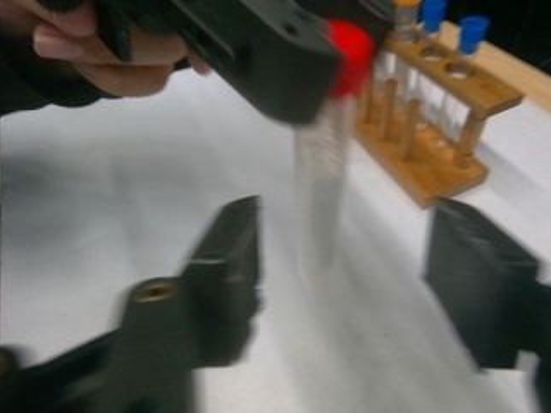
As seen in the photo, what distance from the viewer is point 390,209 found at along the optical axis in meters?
0.292

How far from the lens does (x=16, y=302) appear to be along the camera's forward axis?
0.264 meters

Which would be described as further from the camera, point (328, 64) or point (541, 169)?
point (541, 169)

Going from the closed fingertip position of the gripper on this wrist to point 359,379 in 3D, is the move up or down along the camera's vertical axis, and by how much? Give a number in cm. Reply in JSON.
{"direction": "down", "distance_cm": 9.3}

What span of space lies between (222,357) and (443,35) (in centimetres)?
58.6

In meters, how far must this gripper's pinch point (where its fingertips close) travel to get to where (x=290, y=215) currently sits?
0.184

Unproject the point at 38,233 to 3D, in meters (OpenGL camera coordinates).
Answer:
(-0.180, -0.021, -0.302)

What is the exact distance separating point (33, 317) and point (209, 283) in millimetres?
235

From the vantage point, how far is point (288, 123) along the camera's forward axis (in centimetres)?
9.1

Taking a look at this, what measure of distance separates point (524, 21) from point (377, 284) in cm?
144.1

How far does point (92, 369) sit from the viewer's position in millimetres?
67

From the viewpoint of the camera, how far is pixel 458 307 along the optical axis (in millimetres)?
80

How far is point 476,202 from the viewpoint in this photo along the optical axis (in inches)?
11.41

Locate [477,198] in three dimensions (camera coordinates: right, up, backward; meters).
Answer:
(0.166, 0.006, -0.292)

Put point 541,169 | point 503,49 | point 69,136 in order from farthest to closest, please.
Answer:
point 503,49, point 69,136, point 541,169

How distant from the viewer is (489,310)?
68mm

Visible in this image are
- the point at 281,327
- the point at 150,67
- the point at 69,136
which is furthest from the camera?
the point at 69,136

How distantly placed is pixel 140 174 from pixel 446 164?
0.862ft

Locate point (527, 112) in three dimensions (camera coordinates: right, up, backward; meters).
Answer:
(0.260, 0.097, -0.362)

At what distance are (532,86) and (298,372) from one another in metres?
0.438

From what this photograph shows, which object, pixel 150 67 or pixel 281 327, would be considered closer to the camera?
pixel 150 67

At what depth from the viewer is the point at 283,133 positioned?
1.196ft

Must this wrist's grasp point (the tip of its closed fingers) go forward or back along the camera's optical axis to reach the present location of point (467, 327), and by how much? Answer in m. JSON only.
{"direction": "back", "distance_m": 0.034}

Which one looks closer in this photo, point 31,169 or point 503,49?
point 31,169

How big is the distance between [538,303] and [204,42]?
0.306ft

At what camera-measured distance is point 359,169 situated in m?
0.324

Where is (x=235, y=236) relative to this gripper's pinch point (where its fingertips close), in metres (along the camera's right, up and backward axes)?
(-0.027, 0.000, 0.027)
